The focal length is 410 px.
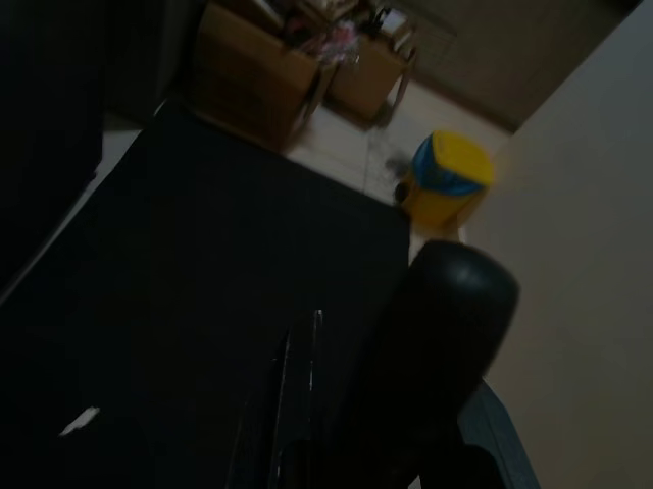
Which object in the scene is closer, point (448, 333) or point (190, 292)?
point (448, 333)

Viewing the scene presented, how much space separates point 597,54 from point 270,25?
829 millimetres

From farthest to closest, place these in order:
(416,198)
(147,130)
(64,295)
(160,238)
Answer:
1. (416,198)
2. (147,130)
3. (160,238)
4. (64,295)

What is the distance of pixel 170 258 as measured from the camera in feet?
3.021

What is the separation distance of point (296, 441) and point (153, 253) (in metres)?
0.928

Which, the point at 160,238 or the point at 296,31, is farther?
the point at 296,31

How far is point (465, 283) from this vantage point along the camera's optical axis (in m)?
0.072

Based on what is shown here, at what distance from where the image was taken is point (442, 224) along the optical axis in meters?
1.350

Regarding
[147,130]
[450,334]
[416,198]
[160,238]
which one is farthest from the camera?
[416,198]

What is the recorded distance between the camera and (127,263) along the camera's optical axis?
0.878 metres

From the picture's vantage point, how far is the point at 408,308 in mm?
77

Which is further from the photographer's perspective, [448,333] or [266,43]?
[266,43]

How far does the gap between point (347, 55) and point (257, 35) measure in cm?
26.2

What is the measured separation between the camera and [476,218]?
124.7 centimetres

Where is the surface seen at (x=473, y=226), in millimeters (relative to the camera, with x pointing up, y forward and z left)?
(40, 1243, -448)

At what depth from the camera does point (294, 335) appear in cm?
9.2

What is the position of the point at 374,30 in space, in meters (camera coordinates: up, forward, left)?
(0.693, 1.348, -0.161)

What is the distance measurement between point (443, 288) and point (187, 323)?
2.822 feet

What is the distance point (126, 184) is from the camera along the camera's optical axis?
3.200 feet

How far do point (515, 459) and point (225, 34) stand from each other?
116.3cm

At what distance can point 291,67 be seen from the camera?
3.513 ft

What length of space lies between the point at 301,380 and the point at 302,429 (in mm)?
10

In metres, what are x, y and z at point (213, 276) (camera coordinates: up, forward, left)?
(-0.084, 0.936, 0.256)
